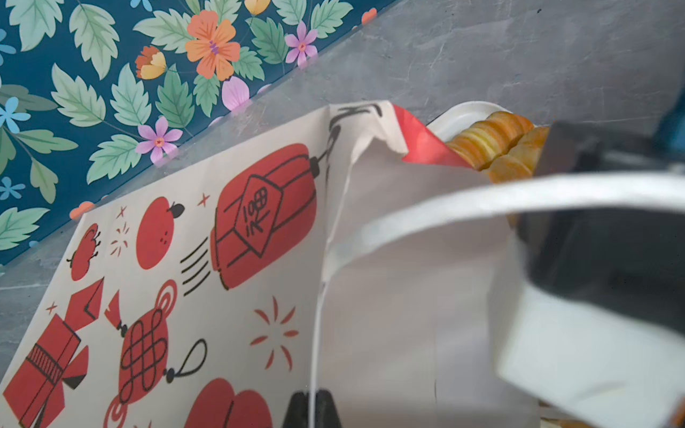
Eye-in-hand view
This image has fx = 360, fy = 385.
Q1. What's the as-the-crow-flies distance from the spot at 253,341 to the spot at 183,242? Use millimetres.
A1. 75 millimetres

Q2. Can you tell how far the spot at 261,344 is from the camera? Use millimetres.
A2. It's about 122 millimetres away.

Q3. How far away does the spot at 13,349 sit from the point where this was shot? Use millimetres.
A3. About 336 millimetres.

